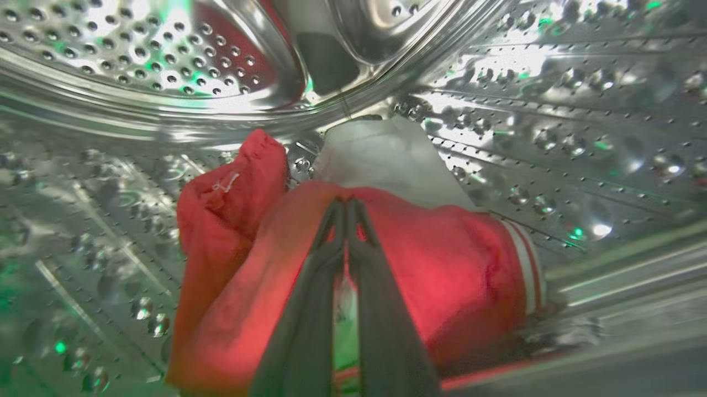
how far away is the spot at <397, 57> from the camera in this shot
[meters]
~0.291 m.
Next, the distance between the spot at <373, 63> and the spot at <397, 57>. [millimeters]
~26 mm.
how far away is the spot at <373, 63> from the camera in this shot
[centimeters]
~29.4 cm.
